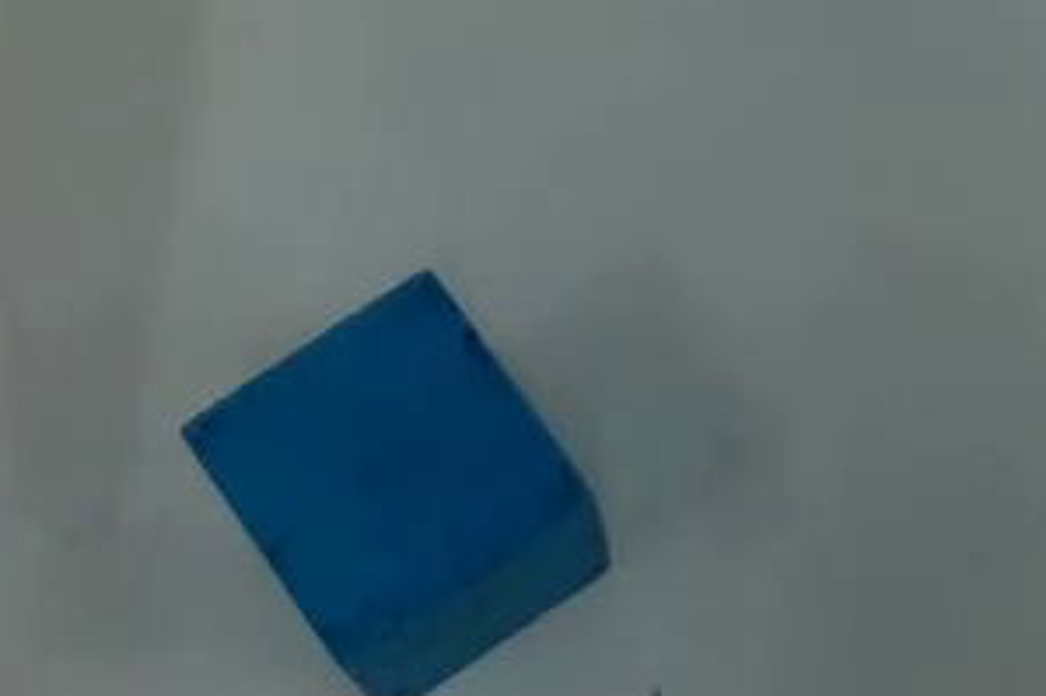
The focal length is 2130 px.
Input: Set the gripper width for the blue block: how wide is it?
Options: 3 cm | 7 cm | 5 cm
Output: 5 cm
Input: what is distance of the blue block to the camera
Options: 122 cm | 80 cm | 34 cm | 52 cm
Output: 34 cm
